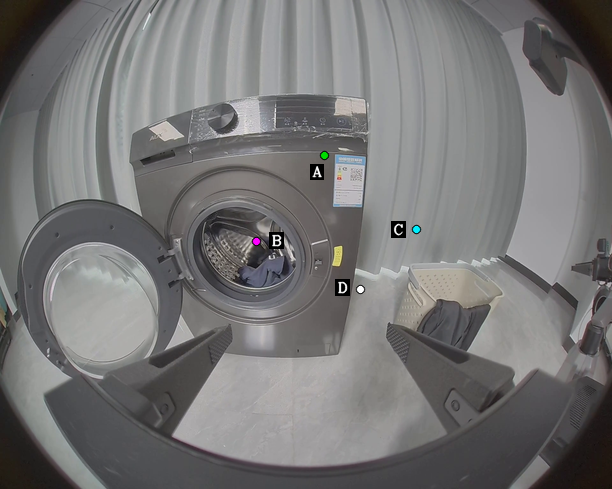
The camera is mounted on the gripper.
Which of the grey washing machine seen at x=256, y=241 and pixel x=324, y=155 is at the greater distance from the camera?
The grey washing machine seen at x=256, y=241 is more distant.
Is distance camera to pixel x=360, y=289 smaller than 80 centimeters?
no
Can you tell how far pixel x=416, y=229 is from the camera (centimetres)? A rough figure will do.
Around 105 centimeters.
